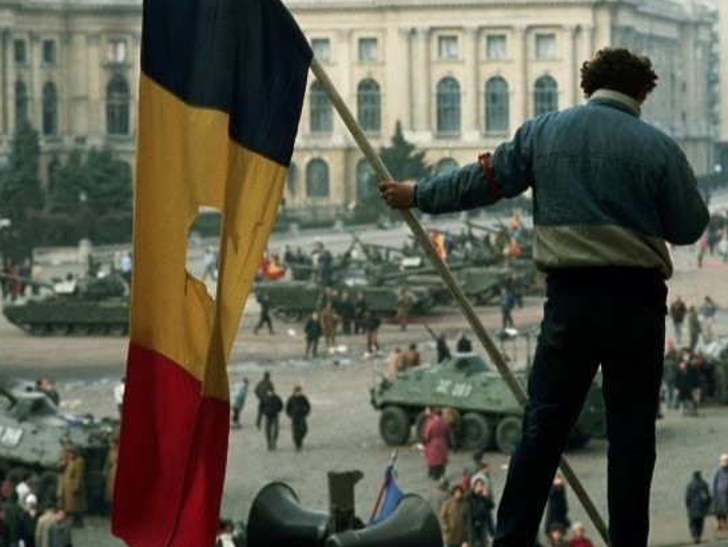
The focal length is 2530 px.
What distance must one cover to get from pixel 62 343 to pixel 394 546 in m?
44.1

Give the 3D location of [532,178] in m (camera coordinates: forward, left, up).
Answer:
(6.48, -0.43, 0.24)

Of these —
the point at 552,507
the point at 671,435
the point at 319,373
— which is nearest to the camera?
the point at 552,507

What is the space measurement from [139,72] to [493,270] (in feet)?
163

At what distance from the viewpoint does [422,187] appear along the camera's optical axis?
6.57m

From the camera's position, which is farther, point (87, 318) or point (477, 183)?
point (87, 318)

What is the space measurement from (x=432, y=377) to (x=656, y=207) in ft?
85.9

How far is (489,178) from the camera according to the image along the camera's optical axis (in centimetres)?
649

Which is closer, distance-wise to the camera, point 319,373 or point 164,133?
point 164,133

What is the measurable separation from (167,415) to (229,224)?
539 mm

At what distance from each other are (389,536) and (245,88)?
164 cm

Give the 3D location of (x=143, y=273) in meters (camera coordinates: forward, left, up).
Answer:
(6.75, 0.59, 0.00)

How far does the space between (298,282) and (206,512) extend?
4781 cm

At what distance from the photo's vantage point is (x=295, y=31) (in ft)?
22.7

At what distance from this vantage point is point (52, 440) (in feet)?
92.6

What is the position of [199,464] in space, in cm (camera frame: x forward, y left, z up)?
(676, 44, -51)

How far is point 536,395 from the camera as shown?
21.3 ft

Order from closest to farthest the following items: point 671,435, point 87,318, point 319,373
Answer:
point 671,435 → point 319,373 → point 87,318

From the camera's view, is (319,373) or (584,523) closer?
(584,523)

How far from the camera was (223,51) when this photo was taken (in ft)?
22.6

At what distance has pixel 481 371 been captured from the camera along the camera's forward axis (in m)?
32.4

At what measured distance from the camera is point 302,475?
2934cm

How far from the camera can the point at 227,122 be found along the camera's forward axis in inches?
273
